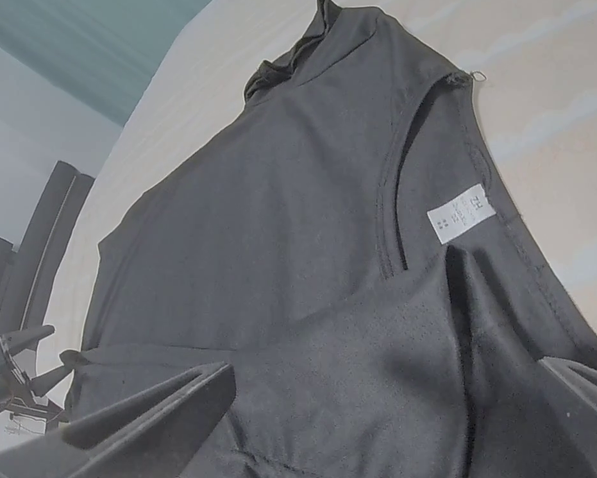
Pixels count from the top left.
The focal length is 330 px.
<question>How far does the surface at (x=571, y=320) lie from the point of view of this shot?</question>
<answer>0.101 meters</answer>
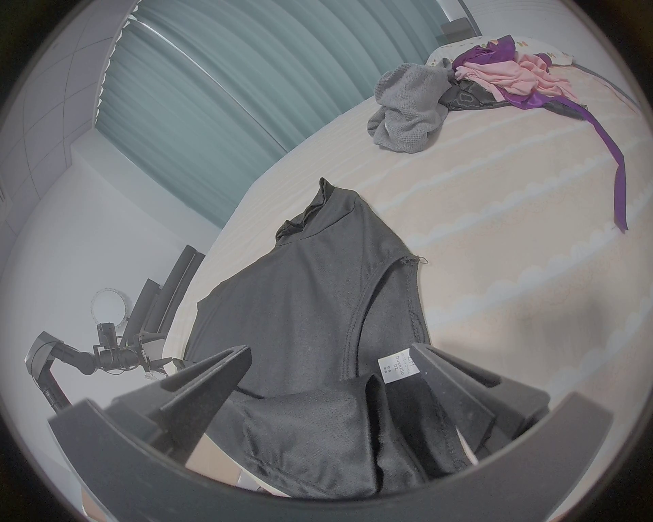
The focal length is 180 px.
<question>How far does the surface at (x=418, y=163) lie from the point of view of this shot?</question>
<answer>0.223 meters</answer>
